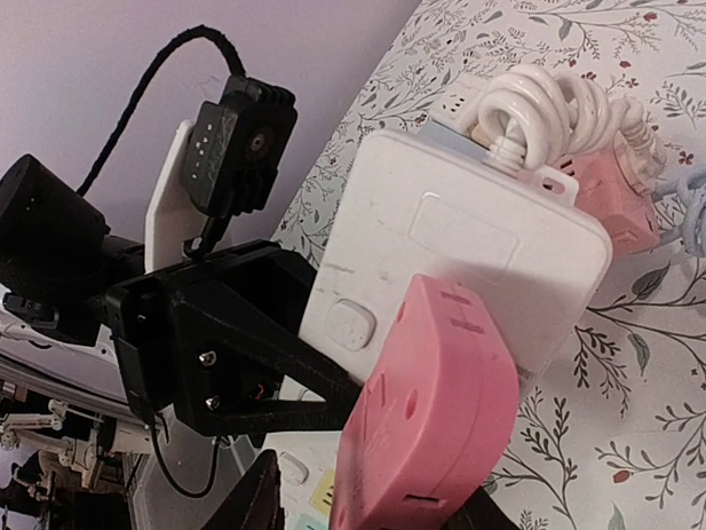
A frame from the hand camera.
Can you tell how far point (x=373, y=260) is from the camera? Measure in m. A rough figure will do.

Approximately 0.12 metres

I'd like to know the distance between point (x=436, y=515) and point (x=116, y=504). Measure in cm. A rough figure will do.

Approximately 383 centimetres

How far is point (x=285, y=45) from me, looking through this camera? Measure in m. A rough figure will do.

Approximately 0.56 metres

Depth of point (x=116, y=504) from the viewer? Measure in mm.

Approximately 2534 millimetres

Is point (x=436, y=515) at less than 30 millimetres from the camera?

No

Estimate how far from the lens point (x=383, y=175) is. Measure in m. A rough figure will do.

Approximately 0.11 metres

